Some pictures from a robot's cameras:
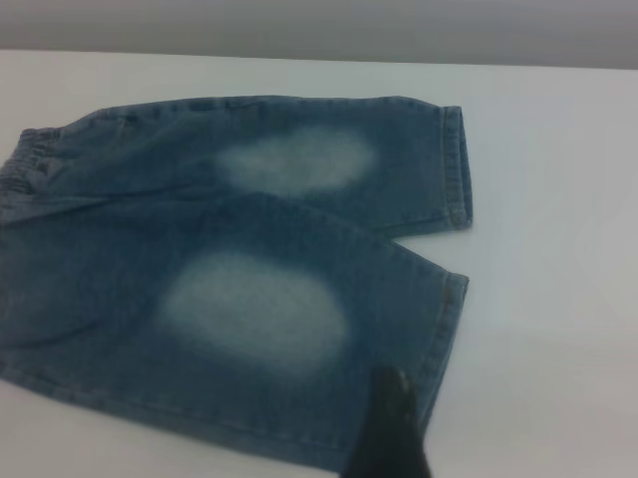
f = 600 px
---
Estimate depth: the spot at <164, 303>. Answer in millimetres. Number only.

530

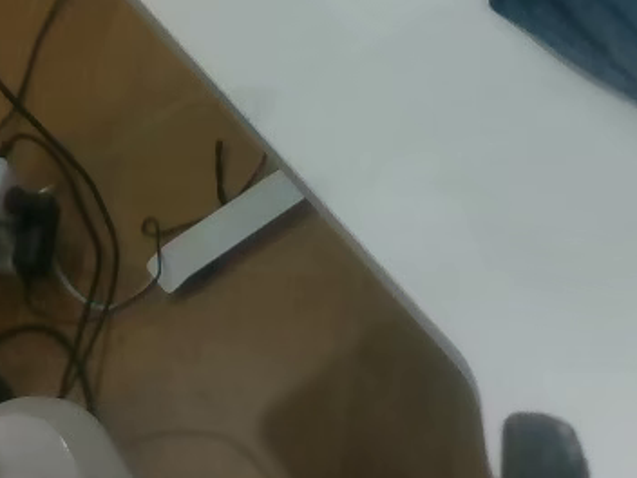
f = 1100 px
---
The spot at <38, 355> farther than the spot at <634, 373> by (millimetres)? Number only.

969

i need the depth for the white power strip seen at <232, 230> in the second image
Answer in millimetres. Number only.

1423

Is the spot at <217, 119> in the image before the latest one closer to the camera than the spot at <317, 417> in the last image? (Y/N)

Y.

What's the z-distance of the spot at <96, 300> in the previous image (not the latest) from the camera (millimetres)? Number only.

540

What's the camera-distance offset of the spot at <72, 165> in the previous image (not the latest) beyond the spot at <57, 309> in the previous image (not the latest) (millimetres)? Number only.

120

